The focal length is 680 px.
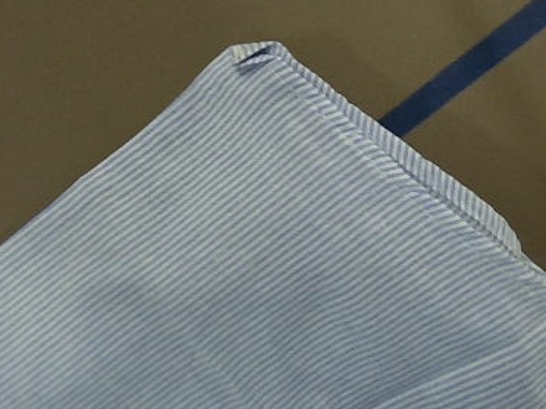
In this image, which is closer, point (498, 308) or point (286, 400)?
point (498, 308)

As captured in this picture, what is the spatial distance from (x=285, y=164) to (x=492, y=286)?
0.079 metres

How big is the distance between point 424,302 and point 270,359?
60mm

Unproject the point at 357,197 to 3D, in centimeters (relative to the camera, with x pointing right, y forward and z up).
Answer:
(2.8, 22.0, 0.2)

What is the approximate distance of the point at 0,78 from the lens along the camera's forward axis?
254 millimetres

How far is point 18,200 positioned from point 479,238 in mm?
169

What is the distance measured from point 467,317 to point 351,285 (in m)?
0.040

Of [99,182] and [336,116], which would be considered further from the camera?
[99,182]

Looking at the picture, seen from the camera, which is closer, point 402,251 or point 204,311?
point 402,251

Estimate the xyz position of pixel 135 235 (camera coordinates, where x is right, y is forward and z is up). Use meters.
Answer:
(-0.048, 0.247, -0.011)

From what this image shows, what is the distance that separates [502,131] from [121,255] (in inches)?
5.56

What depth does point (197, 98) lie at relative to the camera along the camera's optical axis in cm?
23.0

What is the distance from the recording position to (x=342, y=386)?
0.241 meters

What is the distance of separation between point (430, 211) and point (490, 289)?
0.107ft

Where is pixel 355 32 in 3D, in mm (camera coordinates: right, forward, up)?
(28, 227, 59)

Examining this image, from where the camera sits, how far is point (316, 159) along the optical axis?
22.2 centimetres

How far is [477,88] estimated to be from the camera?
22.5cm

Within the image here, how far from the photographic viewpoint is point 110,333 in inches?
10.08

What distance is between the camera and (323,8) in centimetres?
22.7

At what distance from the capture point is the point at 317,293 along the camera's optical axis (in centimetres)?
23.5

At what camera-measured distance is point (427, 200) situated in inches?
8.47
